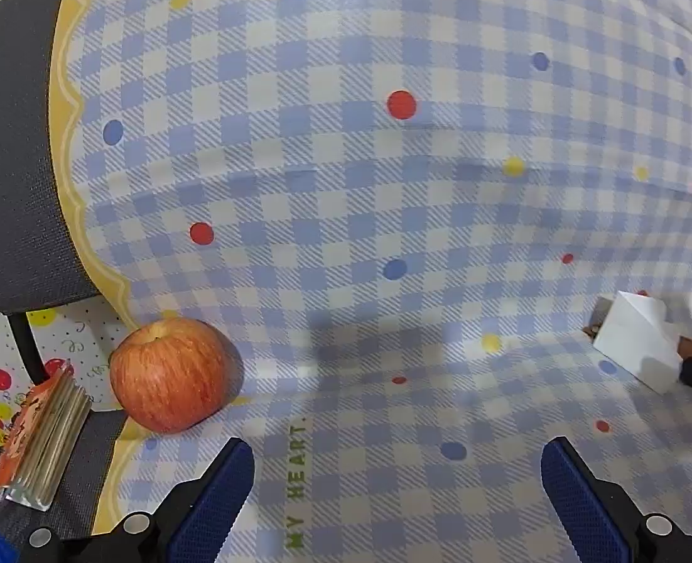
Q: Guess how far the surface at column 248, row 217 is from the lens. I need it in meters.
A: 0.207 m
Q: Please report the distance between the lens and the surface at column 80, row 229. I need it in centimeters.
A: 20.2 cm
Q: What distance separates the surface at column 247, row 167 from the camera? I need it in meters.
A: 0.192 m
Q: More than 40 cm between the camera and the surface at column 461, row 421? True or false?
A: False
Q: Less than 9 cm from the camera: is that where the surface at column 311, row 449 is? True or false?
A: False
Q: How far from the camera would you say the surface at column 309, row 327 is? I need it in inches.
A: 9.8 in
